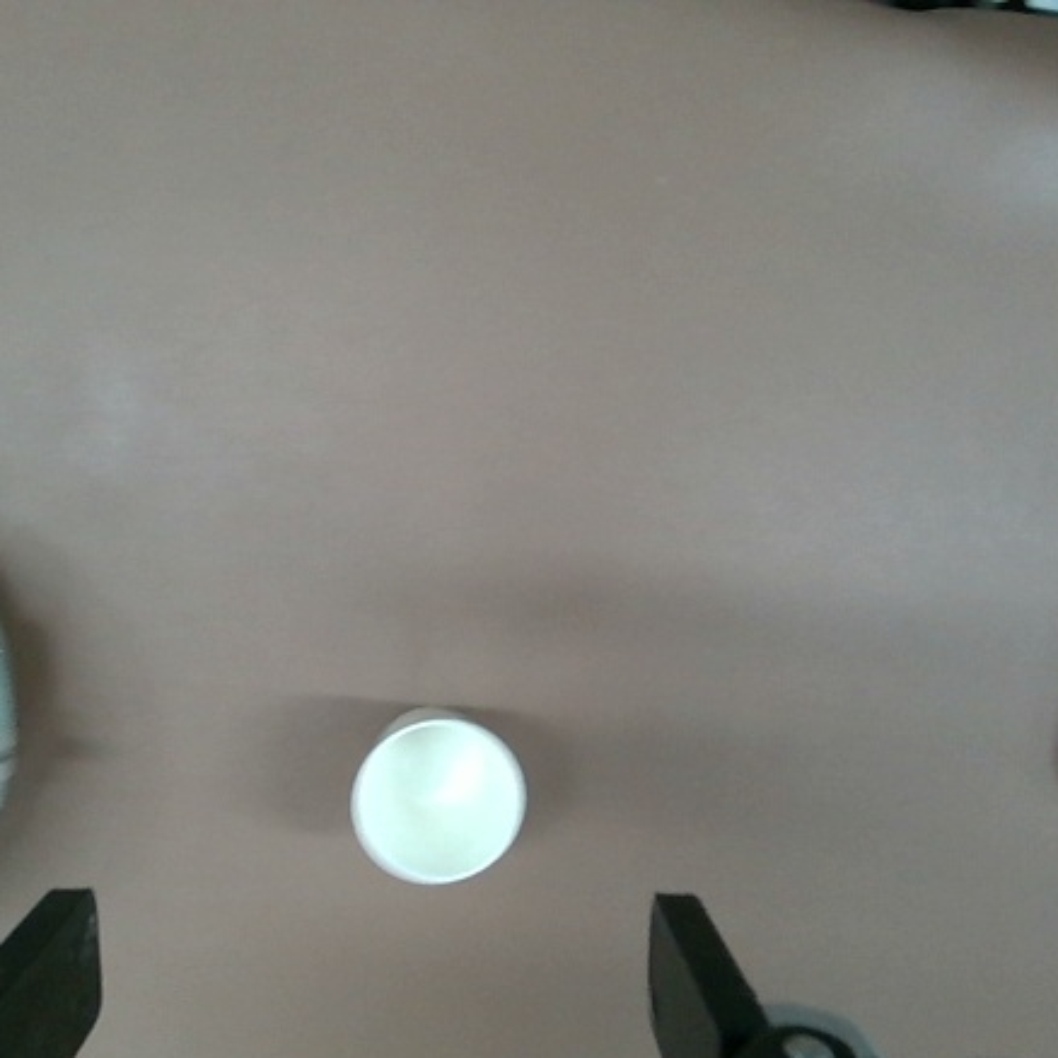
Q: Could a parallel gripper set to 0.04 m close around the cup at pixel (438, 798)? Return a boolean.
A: false
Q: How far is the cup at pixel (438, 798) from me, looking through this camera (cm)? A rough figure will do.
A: Somewhere near 45 cm.
